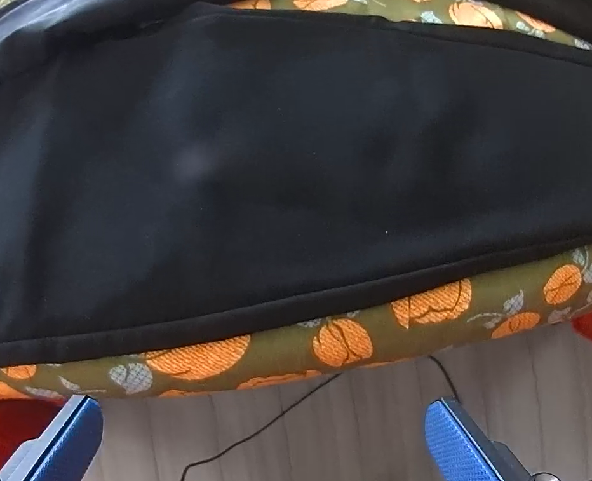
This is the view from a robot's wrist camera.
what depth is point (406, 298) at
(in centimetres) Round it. 19 cm
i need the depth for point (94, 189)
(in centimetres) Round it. 19 cm
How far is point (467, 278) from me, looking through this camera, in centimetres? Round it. 19 cm
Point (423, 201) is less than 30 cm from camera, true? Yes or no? yes
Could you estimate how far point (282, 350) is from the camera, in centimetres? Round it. 18 cm
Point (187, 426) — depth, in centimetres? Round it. 59 cm
